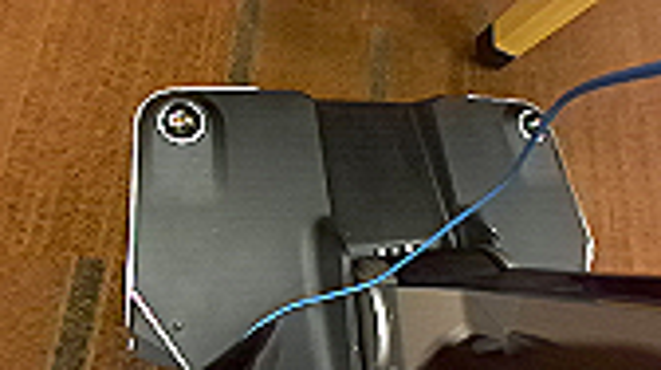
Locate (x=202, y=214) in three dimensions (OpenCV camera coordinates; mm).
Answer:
(-145, 34, 406)

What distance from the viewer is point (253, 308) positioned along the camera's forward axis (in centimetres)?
39.6

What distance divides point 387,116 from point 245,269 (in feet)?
1.005

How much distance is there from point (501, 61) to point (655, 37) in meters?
0.675

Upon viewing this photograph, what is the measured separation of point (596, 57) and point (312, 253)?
3.791 feet

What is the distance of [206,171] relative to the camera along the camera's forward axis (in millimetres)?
415

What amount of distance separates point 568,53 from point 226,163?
1.072 m

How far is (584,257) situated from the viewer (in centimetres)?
56.2

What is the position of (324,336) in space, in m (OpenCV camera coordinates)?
(-0.006, 0.166, 0.390)

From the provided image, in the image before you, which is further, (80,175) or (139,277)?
(80,175)

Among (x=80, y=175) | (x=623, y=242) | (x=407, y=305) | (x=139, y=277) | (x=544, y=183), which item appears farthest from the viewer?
(x=623, y=242)

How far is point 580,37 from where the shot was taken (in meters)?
1.057

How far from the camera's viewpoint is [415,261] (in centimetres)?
40.2

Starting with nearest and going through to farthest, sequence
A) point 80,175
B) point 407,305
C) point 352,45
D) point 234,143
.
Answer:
point 407,305, point 234,143, point 80,175, point 352,45

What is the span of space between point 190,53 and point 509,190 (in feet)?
2.096

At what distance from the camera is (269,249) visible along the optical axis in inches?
16.31

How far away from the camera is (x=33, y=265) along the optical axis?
59.6 cm

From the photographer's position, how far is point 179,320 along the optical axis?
0.380 meters

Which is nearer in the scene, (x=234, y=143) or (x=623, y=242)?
(x=234, y=143)

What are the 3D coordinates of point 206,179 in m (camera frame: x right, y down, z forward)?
(-0.143, -0.007, 0.414)

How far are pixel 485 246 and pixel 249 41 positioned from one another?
0.611 metres

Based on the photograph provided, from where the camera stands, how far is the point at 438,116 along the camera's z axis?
0.532 m

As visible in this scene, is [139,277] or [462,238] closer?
[139,277]
